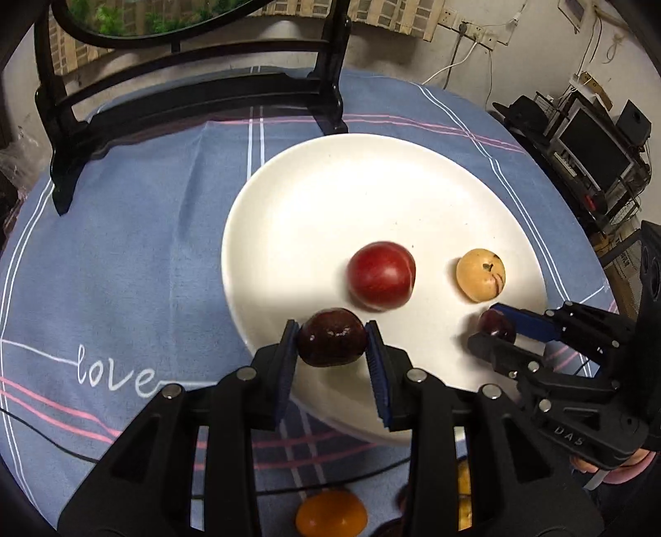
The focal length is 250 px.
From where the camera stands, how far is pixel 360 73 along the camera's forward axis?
373 millimetres

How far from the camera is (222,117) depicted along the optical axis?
25.4 cm

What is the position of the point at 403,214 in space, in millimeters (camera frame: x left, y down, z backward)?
(-62, -40, -208)

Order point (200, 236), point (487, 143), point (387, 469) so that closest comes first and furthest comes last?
point (387, 469)
point (200, 236)
point (487, 143)

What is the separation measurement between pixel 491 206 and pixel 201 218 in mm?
260

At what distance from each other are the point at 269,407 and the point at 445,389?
55 millimetres

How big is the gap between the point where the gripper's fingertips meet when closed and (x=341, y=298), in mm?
31

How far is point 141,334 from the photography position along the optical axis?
124 millimetres

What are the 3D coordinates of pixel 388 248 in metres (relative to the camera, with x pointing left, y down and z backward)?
(-0.032, -0.008, -0.138)

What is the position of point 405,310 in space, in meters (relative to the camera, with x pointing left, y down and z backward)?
(-0.050, 0.032, -0.163)

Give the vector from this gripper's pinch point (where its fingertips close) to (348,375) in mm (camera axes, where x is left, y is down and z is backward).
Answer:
(-10, 28, 0)

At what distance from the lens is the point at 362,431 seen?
0.311 ft

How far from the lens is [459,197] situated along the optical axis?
0.720ft

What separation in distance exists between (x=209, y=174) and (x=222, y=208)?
4.7 centimetres

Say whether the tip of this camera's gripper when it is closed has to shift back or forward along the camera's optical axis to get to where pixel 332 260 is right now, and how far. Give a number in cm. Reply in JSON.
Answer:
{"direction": "forward", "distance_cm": 4.2}

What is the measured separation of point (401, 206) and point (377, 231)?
0.128 ft

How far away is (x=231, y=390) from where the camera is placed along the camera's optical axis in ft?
0.22

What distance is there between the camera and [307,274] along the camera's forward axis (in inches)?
6.39

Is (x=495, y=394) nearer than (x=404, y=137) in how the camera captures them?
Yes

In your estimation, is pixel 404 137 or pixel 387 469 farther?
pixel 404 137

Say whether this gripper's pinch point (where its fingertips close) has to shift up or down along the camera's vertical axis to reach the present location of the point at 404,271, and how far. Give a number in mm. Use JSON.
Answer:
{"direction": "up", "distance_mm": 30}

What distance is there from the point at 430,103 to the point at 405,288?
379mm

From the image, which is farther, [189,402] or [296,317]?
[296,317]

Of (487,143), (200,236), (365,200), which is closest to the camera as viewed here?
(200,236)

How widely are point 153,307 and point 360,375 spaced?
0.14 metres

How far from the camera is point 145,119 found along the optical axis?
0.639ft

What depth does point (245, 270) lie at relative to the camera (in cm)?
13.8
